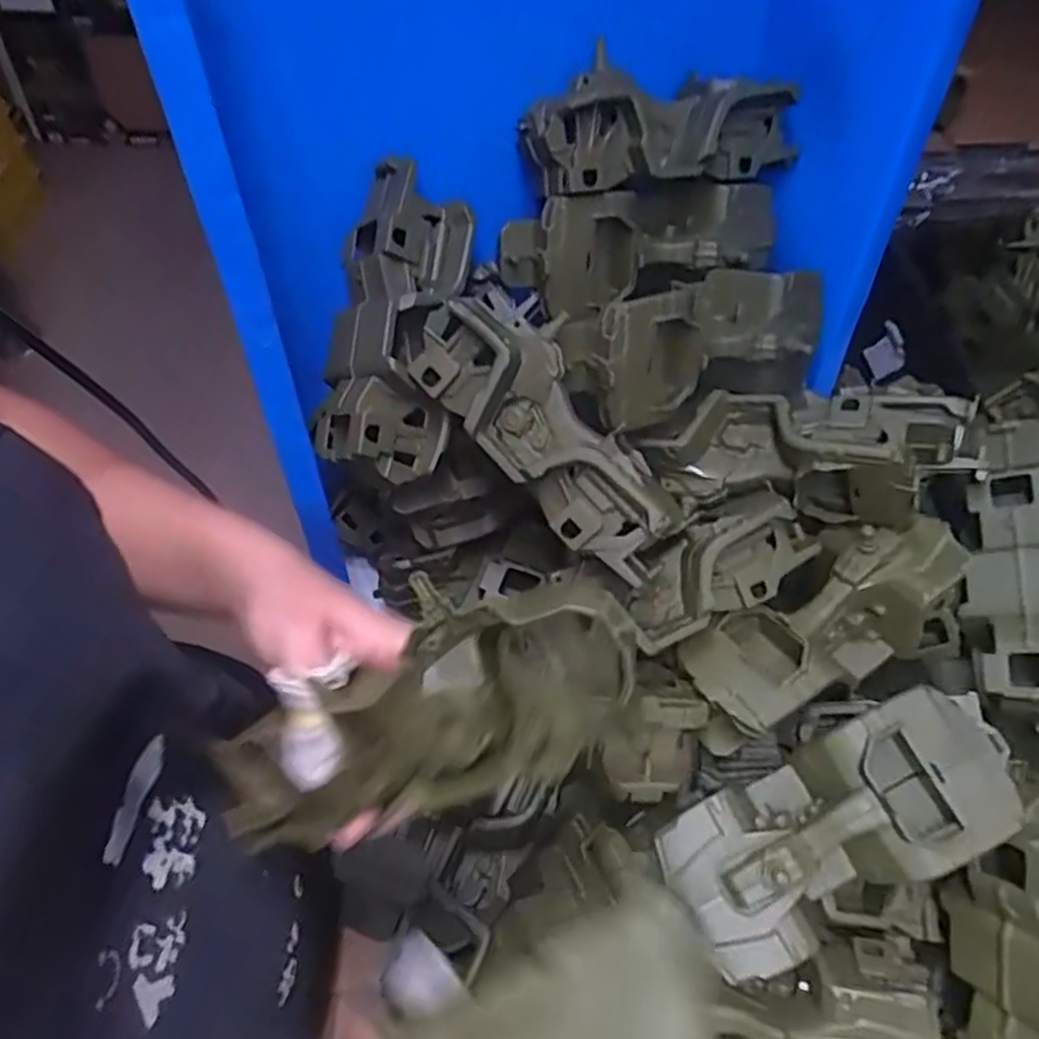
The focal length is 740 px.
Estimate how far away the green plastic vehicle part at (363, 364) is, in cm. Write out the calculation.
Edges: (411, 160), (352, 461)
Physical size ≈ 18.2 cm
Apparent size = sqrt((411 - 352)^2 + (461 - 160)^2) = 307 px
Distance = focal length * physical size / apparent size = 740 * 18.2 / 307 = 43.9 cm
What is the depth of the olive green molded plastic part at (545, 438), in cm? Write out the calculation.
Edges: (435, 310), (652, 545)
Physical size ≈ 17.3 cm
Apparent size = sqrt((652 - 435)^2 + (545 - 310)^2) = 320 px
Distance = focal length * physical size / apparent size = 740 * 17.3 / 320 = 40.0 cm
